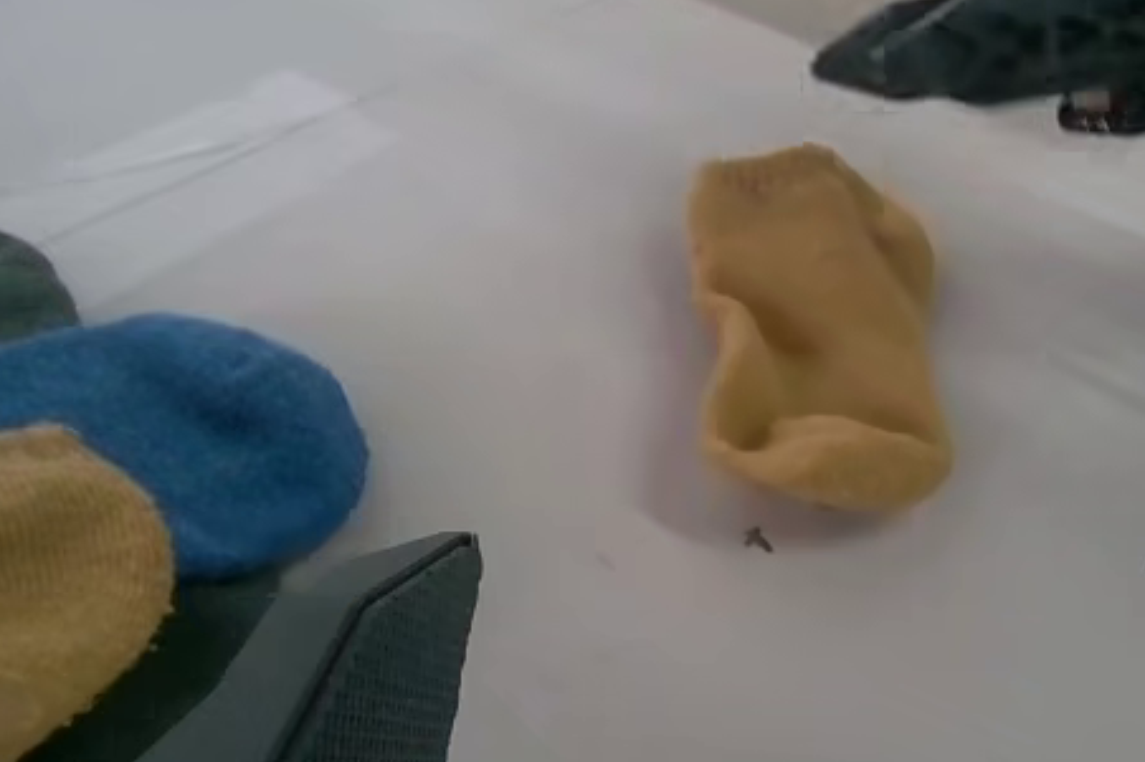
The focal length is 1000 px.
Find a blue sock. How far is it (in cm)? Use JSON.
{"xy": [234, 431], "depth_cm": 20.8}
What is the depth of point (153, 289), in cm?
25.9
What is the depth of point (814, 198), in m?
0.303
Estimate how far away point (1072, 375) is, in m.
0.314
